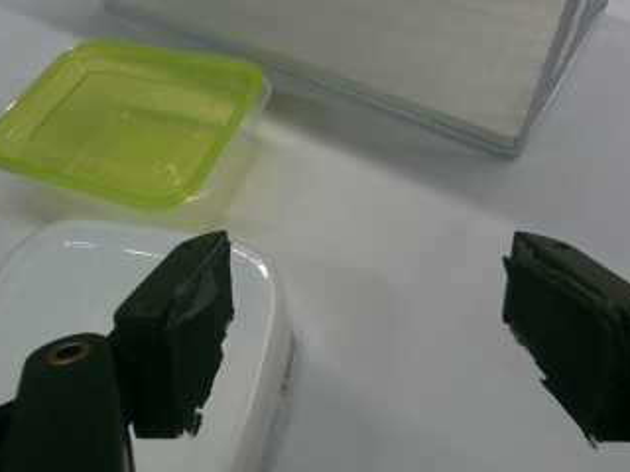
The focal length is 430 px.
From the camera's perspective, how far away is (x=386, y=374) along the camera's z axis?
0.660 ft

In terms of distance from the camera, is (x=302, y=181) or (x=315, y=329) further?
(x=302, y=181)

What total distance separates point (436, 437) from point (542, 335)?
123 mm

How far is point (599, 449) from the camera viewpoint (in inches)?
6.78

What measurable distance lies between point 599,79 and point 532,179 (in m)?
0.098

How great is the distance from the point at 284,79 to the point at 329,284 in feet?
0.553

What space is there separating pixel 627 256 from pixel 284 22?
0.277 m

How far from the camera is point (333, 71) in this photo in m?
0.291

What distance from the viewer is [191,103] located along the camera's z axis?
0.887ft

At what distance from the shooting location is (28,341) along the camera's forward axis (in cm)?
16.2

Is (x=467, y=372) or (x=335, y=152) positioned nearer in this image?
(x=467, y=372)

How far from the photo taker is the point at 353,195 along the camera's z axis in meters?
0.255

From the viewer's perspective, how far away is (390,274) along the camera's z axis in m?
0.226

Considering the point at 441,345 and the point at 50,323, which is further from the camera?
the point at 441,345

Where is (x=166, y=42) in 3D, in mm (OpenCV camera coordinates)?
(-124, -162, 361)

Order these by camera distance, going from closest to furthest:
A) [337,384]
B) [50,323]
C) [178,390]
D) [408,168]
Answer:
[178,390] < [50,323] < [337,384] < [408,168]

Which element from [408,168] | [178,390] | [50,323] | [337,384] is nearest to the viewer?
[178,390]

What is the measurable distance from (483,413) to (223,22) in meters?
0.326

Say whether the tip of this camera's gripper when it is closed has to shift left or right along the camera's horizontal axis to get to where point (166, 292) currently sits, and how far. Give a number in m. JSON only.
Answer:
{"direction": "left", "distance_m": 0.039}

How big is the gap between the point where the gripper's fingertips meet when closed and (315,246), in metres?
0.130

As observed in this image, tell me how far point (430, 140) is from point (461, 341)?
12.8 cm

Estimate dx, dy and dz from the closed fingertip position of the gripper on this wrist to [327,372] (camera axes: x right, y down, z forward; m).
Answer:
(-0.007, 0.059, 0.094)

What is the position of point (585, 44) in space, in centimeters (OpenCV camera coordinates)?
(18.9, -13.4, 28.8)

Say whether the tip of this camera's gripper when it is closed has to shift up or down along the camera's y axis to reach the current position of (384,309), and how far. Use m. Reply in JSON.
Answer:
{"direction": "down", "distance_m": 0.031}

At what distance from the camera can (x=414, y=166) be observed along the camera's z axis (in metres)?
0.259

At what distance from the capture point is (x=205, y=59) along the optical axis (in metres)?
0.262

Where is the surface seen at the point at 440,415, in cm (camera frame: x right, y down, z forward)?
(5.6, 8.1, 18.9)
